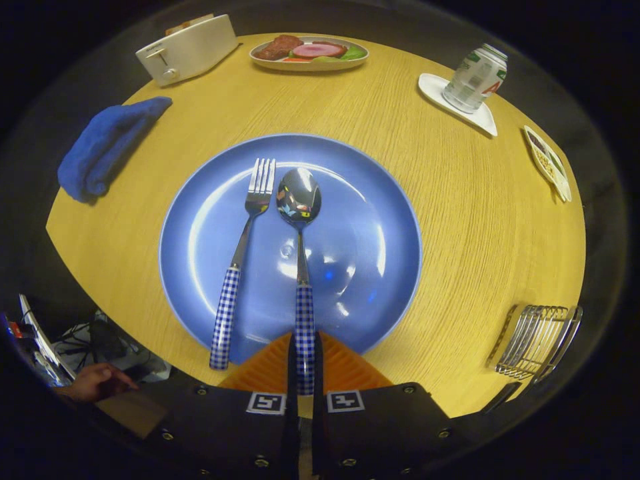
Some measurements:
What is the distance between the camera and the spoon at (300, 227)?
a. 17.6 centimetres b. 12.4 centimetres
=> a. 17.6 centimetres
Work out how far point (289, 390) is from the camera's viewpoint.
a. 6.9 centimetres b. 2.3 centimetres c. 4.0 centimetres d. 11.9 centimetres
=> a. 6.9 centimetres
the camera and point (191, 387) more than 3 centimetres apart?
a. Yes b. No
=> a. Yes
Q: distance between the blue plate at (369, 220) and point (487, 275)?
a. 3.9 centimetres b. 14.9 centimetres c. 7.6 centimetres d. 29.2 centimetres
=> b. 14.9 centimetres
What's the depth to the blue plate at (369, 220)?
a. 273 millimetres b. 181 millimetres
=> b. 181 millimetres
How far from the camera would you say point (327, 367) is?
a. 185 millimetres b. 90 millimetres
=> b. 90 millimetres
